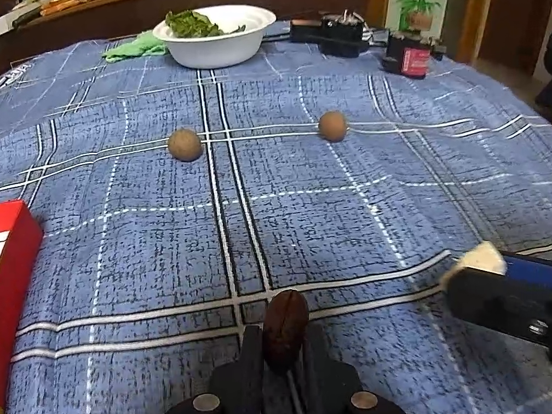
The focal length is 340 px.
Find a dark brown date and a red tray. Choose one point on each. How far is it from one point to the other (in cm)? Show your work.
Dark brown date: at (286, 326), depth: about 11.7 cm
Red tray: at (15, 246), depth: about 14.3 cm
Gap in the image plane: about 14.7 cm
Depth gap = 14.3 - 11.7 = 2.6 cm
Straight-line distance = sqrt(gap in the image plane^2 + depth gap^2) = sqrt(14.7^2 + 2.6^2) = 14.9 cm
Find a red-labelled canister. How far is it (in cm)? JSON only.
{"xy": [407, 55], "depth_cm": 33.8}
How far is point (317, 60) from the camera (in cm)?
36.3
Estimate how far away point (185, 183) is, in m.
0.208
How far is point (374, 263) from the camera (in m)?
0.166
